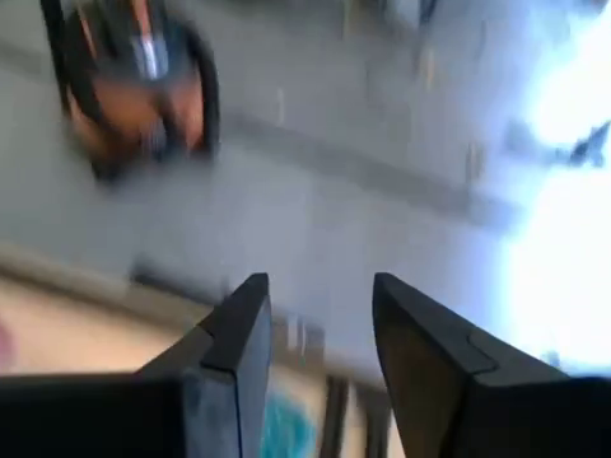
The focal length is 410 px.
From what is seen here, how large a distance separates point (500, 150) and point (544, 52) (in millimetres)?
1171

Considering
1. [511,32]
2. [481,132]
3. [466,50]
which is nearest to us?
[481,132]

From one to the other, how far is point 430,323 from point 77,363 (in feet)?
1.578

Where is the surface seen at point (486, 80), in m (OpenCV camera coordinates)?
(1.039, -0.852, 2.408)

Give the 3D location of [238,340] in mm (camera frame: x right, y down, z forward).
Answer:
(-11, 19, 70)

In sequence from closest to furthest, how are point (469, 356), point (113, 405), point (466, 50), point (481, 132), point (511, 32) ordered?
1. point (113, 405)
2. point (469, 356)
3. point (481, 132)
4. point (466, 50)
5. point (511, 32)

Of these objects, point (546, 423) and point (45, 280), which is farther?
point (45, 280)

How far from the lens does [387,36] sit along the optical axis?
2.255 metres

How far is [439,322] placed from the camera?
0.254ft

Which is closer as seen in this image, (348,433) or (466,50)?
(348,433)

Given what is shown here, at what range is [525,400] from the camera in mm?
50

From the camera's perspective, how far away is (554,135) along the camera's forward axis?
2204 millimetres

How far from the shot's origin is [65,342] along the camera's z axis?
453 mm

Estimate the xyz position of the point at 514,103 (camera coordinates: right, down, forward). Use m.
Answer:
(1.145, -0.687, 2.306)

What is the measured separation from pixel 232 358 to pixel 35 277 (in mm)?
517

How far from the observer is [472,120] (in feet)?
6.942

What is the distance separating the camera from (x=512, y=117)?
7.294 ft

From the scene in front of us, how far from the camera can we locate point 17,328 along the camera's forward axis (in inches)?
17.55

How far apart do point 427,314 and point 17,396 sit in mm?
68

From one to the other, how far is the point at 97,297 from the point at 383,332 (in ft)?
1.556

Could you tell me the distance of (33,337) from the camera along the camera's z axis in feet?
1.464

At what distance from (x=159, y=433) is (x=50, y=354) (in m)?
0.505
